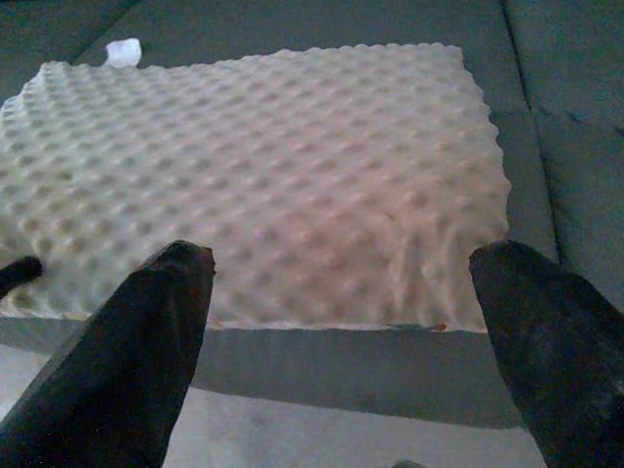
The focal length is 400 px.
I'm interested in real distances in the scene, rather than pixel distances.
the point at (323,189) → the point at (391,215) length: 4.7cm
front-most of the point at (449,325), the point at (72,252): the point at (449,325)
line length the point at (72,252) to the point at (251,162): 12.7cm
